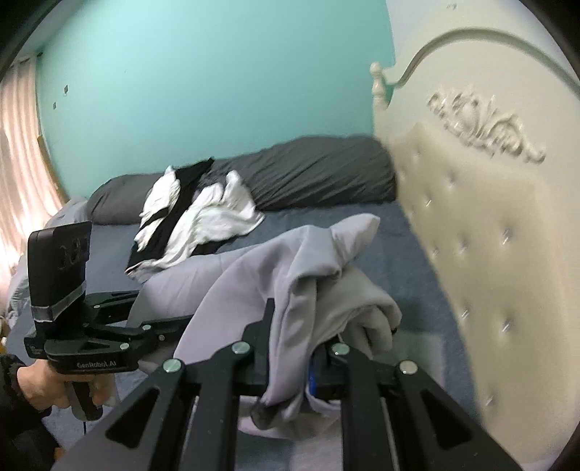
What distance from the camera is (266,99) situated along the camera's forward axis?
0.895m

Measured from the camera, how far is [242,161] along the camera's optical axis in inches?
36.27

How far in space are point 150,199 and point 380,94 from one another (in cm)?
115.4

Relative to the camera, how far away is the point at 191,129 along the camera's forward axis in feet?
3.328

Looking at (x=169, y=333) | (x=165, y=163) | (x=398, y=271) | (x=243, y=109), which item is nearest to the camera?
(x=169, y=333)

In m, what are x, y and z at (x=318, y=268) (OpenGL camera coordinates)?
(0.012, -0.008, -0.096)

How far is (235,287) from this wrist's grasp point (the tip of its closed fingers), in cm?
3.7

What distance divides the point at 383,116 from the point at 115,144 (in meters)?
1.673

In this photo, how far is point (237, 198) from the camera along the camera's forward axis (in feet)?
2.664

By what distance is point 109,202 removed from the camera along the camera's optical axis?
1.036m

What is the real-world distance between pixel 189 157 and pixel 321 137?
76.6 cm

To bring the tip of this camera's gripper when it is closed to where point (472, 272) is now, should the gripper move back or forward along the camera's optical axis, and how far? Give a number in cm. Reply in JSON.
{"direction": "forward", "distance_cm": 19.6}

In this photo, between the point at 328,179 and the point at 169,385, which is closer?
the point at 169,385

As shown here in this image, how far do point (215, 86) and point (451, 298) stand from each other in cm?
127.6

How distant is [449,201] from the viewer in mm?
397

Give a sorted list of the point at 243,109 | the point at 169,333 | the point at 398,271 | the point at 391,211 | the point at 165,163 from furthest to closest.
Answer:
the point at 165,163
the point at 243,109
the point at 391,211
the point at 398,271
the point at 169,333

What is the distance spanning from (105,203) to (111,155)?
1.392 feet

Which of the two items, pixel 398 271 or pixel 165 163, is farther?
pixel 165 163

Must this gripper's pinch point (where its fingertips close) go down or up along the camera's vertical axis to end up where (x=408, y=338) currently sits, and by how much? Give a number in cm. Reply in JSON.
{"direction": "down", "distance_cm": 13.9}

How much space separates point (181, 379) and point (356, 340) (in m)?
0.085

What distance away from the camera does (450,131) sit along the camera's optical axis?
34.1cm

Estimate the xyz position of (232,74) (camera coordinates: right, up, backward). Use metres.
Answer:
(-0.282, 0.858, -0.816)

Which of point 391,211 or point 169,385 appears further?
point 391,211

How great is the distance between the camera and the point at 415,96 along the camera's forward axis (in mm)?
450

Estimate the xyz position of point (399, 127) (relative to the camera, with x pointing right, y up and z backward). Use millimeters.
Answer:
(386, 435, -640)

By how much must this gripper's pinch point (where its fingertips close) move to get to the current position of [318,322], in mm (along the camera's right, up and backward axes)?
(11, 6, 38)

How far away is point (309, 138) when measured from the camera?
84.7 cm
